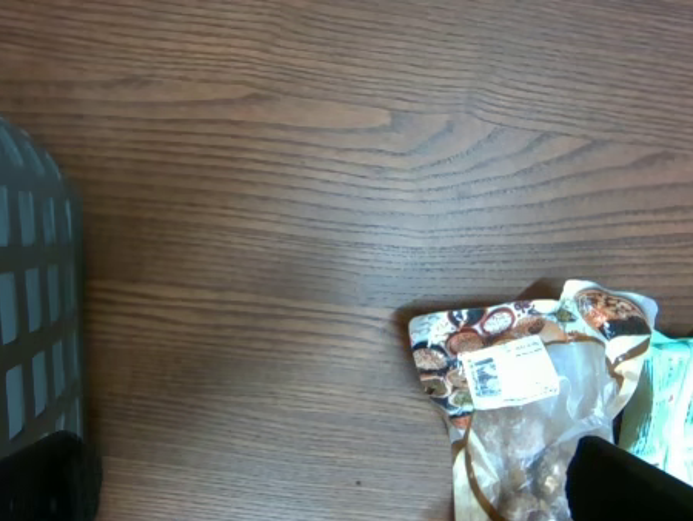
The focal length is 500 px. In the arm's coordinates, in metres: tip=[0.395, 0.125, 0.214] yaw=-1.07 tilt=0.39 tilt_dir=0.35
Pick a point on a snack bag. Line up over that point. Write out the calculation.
Snack bag: pixel (525, 363)
Going straight down, the gripper lands at: (307, 308)
Error right in the image ≈ 0.125 m
Error up in the image ≈ -0.026 m
Image right, in the arm's axes = (cos(yaw), sin(yaw)) = (cos(-1.07), sin(-1.07)) = (0.480, -0.877)
Image up, in the arm's axes = (-sin(yaw), cos(yaw)) = (0.877, 0.480)
Move = error right · image right + error up · image up = 0.125 · (0.480, -0.877) + (-0.026) · (0.877, 0.480) = (0.037, -0.122) m
New position = tip + move = (0.395, 0.125) + (0.037, -0.122) = (0.432, 0.003) m
Distance to move = √(0.037² + (-0.122)²) = 0.127 m
Lined up already (within 0.02 m)? 0.127 ≥ 0.02, so no
